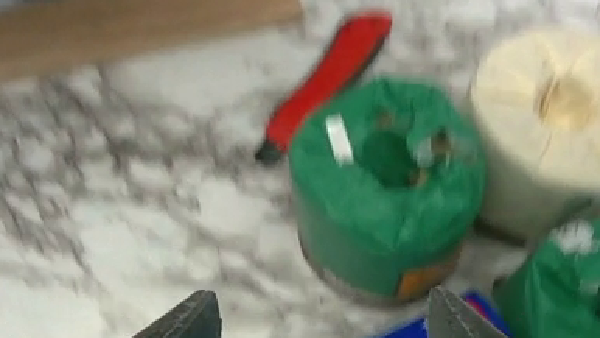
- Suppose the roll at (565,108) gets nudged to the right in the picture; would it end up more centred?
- No
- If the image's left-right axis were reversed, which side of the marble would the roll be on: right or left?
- Left
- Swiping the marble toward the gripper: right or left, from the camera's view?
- Right
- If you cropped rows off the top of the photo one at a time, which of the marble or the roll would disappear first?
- The roll
